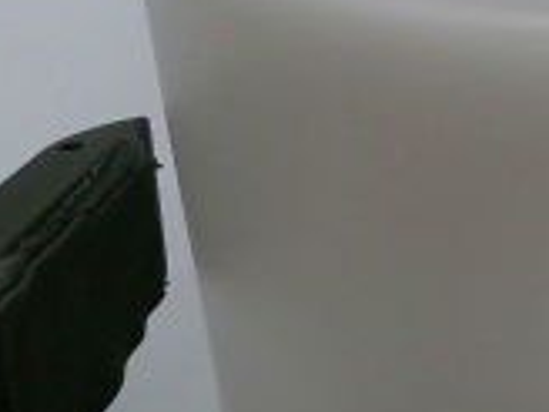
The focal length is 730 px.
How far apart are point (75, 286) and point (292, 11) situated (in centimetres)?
4.0

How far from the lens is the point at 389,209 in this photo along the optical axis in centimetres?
6.1

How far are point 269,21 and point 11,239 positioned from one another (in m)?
0.04

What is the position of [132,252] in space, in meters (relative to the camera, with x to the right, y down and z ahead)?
(-0.016, 0.005, 0.091)

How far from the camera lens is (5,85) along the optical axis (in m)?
0.26

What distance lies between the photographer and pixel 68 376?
8.3 cm

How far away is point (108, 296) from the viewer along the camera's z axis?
0.286 ft

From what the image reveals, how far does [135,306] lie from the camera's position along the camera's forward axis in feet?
0.30

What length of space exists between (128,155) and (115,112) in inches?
6.34

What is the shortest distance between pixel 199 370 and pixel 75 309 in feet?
0.32

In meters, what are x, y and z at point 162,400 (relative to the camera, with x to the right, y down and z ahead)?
(-0.024, 0.042, 0.171)

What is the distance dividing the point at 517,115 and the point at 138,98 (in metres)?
0.21

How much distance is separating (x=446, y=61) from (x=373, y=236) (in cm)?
1.8

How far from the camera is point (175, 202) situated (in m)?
0.22

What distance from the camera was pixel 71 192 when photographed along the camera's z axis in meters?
0.08

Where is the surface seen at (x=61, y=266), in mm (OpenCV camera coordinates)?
(-21, 6, 78)

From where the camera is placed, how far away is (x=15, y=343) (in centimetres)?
7.3

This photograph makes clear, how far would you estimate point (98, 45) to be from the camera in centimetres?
27.8
